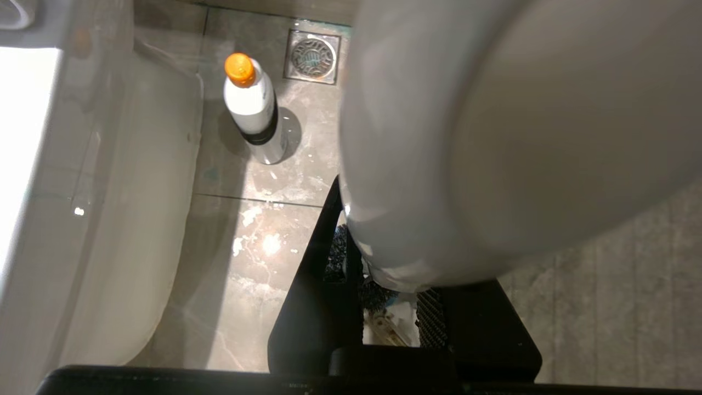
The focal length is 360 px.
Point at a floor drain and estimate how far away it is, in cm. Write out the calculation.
Position in the image: (313, 54)
Endpoints: (286, 53), (338, 60)
Span in pixels = √((338 − 286)² + (60 − 53)²) = 52 px
True span ≈ 9.9 cm
Distance from the camera = focal length × true span ÷ span in pixels = 360 × 9.9 ÷ 52 = 68.5 cm
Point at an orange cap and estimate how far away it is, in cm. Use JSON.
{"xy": [239, 69], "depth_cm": 38.3}
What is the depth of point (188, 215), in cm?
61.1
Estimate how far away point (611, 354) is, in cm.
64.8
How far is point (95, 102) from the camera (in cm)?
26.3
